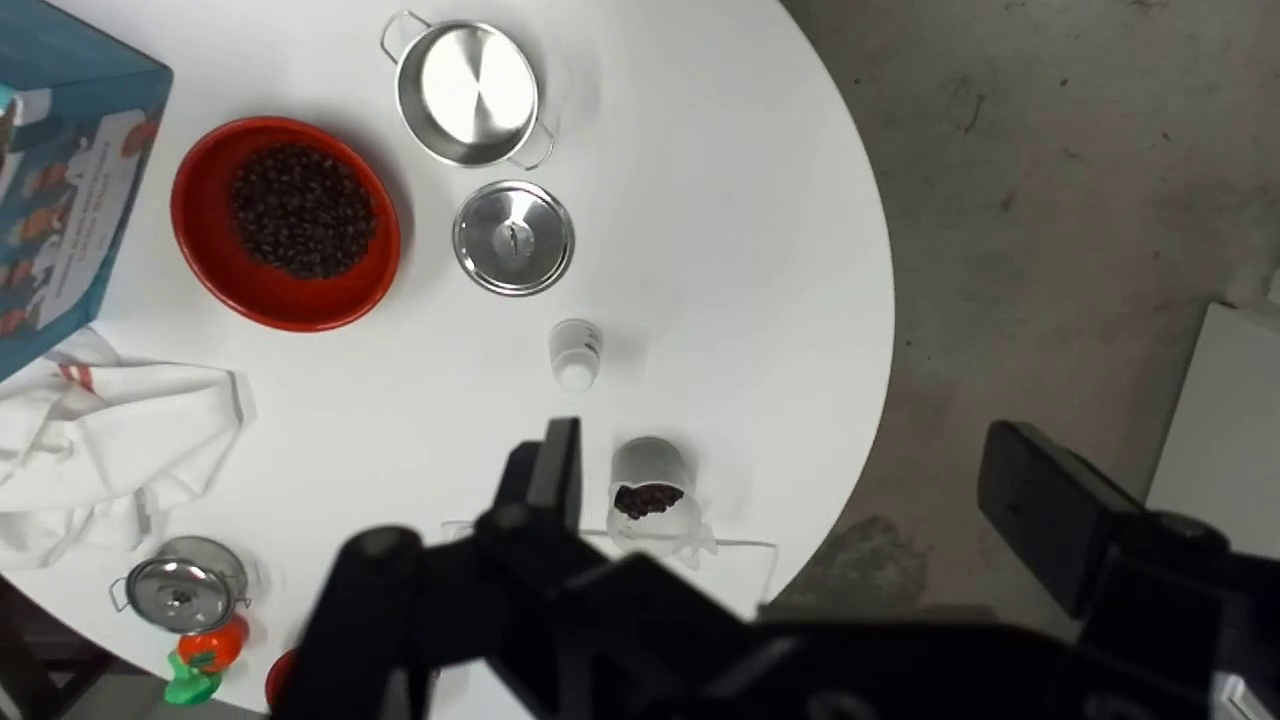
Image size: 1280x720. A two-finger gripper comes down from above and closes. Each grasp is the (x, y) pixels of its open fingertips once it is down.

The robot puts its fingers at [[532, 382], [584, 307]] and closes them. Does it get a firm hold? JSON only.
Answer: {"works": false, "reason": "slips"}

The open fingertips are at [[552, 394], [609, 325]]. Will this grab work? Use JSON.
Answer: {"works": true}

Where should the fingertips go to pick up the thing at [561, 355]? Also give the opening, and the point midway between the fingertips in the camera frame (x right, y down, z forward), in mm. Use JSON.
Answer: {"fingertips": [[540, 353], [609, 359]], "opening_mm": 57, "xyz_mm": [-54, -4, 610]}

